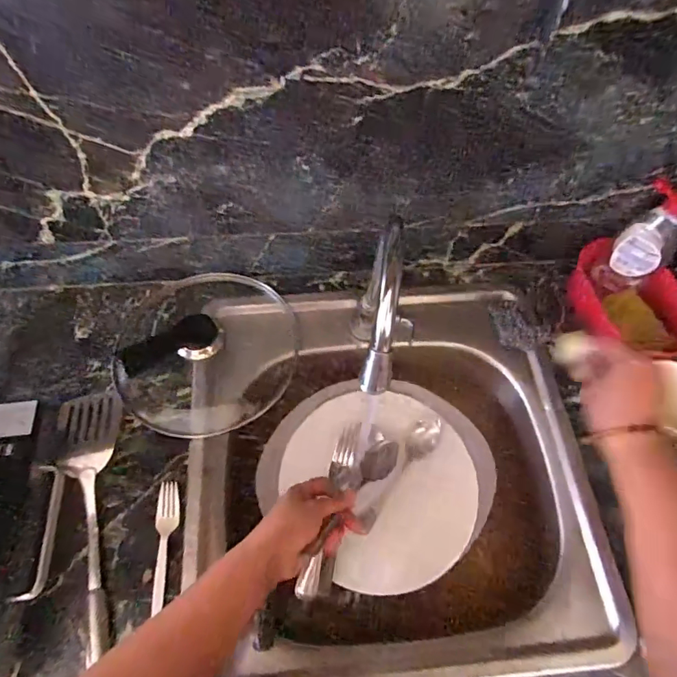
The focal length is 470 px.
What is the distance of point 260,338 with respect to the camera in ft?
2.185

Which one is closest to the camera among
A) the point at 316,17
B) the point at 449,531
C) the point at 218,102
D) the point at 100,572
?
the point at 316,17

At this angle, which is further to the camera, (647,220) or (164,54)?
(647,220)

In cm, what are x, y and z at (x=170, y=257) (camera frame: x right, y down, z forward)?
(-23.3, -11.3, 65.7)

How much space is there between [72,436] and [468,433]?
0.499m

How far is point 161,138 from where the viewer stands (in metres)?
0.492

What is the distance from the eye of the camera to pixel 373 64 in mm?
439

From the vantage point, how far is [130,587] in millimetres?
520

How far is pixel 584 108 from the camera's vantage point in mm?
509

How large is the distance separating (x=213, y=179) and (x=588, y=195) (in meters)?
0.475

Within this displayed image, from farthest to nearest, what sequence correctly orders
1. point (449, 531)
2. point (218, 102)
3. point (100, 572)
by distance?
point (449, 531) → point (100, 572) → point (218, 102)

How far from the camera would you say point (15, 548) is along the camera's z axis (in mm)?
501

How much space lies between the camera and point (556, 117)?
514 mm

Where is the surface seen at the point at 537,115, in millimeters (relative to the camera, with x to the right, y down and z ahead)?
(214, -240, 510)

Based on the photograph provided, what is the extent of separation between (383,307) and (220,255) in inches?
13.40

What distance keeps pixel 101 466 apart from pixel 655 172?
29.98 inches

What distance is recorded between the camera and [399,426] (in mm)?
636

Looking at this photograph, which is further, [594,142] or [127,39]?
[594,142]

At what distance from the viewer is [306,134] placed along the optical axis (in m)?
0.504

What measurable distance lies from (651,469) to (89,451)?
0.587 meters

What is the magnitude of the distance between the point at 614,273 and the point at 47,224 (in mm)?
782

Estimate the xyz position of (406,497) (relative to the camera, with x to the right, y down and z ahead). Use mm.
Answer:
(86, 203, 603)
